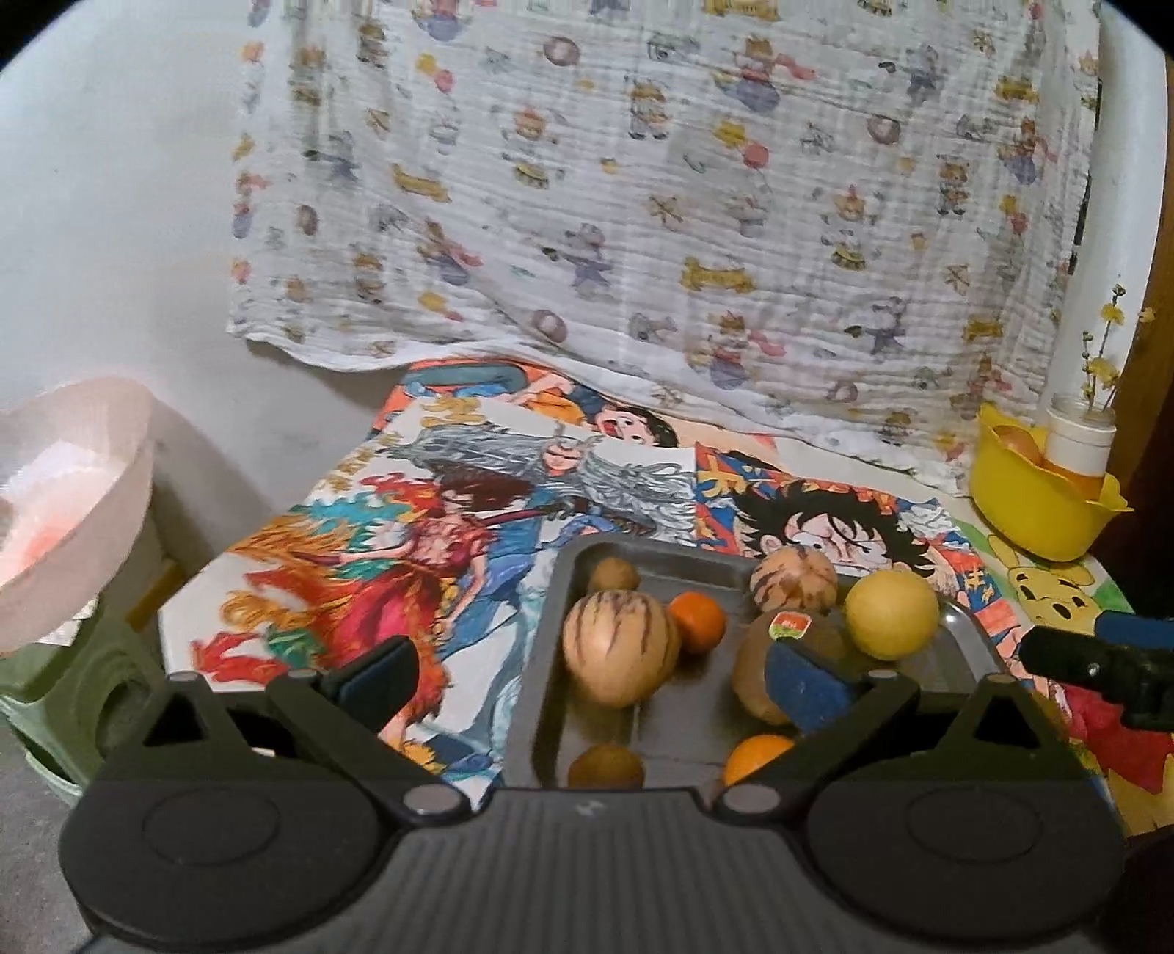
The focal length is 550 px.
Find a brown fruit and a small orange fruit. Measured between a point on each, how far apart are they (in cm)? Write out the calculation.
Brown fruit: pixel (621, 643), depth: about 22.5 cm
Small orange fruit: pixel (698, 617), depth: about 27.6 cm
Offset in the image plane: about 4.3 cm
Depth offset = 27.6 - 22.5 = 5.1 cm
Straight-line distance = sqrt(offset in the image plane^2 + depth offset^2) = sqrt(4.3^2 + 5.1^2) = 6.7 cm
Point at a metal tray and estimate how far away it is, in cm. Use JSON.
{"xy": [687, 730], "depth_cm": 23.9}
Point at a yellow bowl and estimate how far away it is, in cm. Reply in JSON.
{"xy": [1021, 498], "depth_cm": 41.3}
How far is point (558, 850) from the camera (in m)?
0.050
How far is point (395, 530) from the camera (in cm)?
31.4
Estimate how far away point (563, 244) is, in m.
0.478
